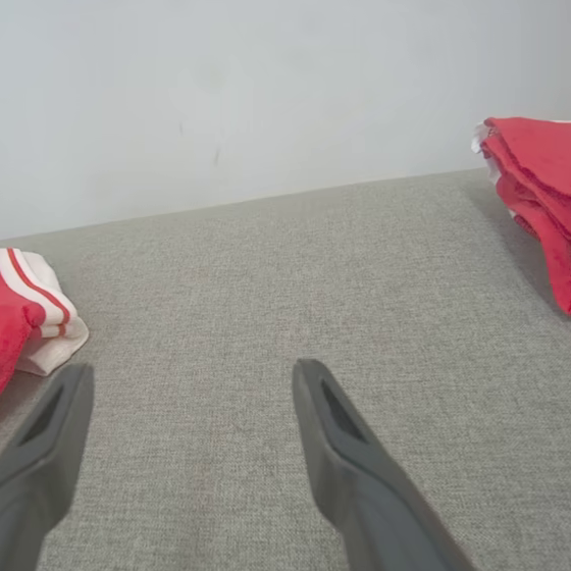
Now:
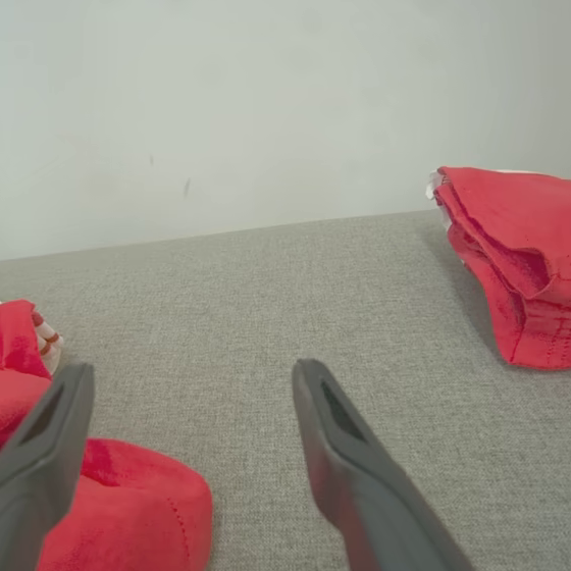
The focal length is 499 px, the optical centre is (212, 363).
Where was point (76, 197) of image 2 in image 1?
[107, 170]
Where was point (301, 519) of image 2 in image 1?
hidden
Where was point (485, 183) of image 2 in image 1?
[537, 132]
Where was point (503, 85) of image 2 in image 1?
[547, 37]
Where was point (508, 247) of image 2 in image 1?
[565, 193]
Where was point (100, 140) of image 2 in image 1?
[129, 110]
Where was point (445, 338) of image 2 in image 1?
[496, 291]
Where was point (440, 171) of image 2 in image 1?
[488, 123]
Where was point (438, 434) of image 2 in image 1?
[494, 385]
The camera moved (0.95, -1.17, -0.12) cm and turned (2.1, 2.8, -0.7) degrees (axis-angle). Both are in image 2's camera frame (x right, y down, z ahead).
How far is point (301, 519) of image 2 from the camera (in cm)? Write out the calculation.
Match in image 1: hidden, so can't triangulate
Estimated depth ≈ 18.0 cm
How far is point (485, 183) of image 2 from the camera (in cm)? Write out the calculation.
Match in image 1: (537, 132)
Lens distortion: too large to triangulate
Estimated depth ≈ 29.0 cm
